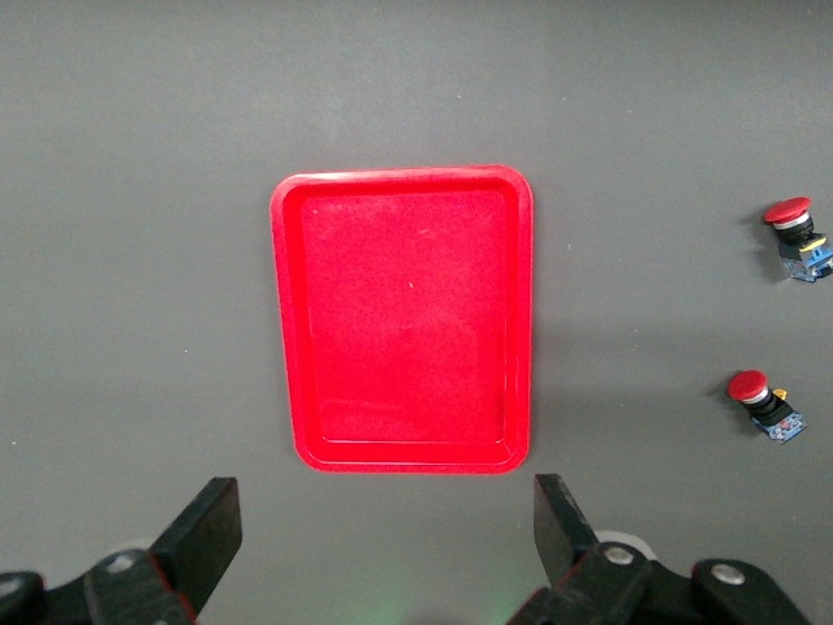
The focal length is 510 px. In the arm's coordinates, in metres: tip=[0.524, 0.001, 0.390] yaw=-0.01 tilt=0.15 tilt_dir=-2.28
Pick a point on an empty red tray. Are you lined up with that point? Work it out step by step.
Empty red tray: at (404, 319)
Spot straight below the gripper: (445, 302)
Gap right in the picture ≈ -0.046 m
Gap up in the picture ≈ -0.019 m
Picture right, in the arm's axes = (cos(yaw), sin(yaw)) = (cos(-0.01), sin(-0.01)) = (1.000, -0.010)
Picture up, in the arm's axes = (-sin(yaw), cos(yaw)) = (0.010, 1.000)
Move = gap right × picture right + gap up × picture up = -0.046 × (1.000, -0.010) + (-0.019) × (0.010, 1.000) = (-0.046, -0.019) m
Target = tip + move = (0.524, 0.001) + (-0.046, -0.019) = (0.478, -0.018) m
Length of the move = √((-0.046)² + (-0.019)²) = 0.050 m
Lined up (within 0.02 m)? 0.050 ≥ 0.02, so no
